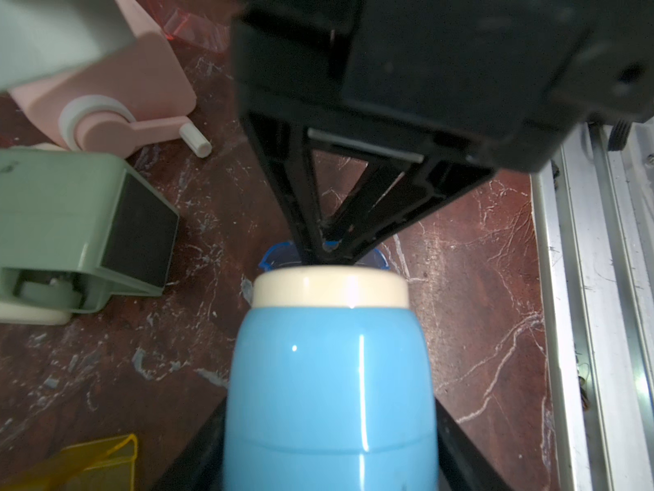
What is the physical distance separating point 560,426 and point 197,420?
18.5 cm

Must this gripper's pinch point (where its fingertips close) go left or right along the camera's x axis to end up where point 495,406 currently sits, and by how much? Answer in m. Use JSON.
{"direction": "right", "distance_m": 0.087}

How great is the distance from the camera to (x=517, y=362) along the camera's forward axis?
150mm

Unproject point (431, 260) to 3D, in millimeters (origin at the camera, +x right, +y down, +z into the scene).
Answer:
(63, 9, 166)

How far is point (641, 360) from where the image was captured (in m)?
0.151

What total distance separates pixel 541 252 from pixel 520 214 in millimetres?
26

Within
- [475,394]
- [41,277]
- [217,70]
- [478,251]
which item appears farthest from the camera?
[217,70]

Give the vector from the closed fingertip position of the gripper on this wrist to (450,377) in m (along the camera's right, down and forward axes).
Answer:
(0.065, 0.016, 0.051)

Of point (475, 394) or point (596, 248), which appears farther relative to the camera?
point (596, 248)

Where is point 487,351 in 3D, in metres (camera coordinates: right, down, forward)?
(0.089, 0.055, 0.151)

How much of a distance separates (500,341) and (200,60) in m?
0.270

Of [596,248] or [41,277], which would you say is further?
[596,248]

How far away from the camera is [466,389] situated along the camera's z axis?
0.477ft

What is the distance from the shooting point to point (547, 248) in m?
0.171

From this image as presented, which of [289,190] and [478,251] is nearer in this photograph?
[289,190]

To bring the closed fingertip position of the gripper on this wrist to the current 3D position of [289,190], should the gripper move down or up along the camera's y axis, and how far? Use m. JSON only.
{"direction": "up", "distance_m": 0.064}

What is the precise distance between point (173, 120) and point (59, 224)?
9.5cm

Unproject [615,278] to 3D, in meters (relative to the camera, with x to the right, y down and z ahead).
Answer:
(0.174, 0.019, 0.165)

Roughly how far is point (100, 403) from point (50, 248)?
8.3 centimetres

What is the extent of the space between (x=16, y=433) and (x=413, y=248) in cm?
22.3

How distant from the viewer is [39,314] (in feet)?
0.388

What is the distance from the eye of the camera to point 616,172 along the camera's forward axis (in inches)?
7.33

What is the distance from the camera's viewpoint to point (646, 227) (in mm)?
172

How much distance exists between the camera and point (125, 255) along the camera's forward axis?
0.394 ft

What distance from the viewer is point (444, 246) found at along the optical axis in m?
0.169

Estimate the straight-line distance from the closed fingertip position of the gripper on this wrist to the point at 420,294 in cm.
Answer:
8.7

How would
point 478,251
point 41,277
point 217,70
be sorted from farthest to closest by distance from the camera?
point 217,70 → point 478,251 → point 41,277
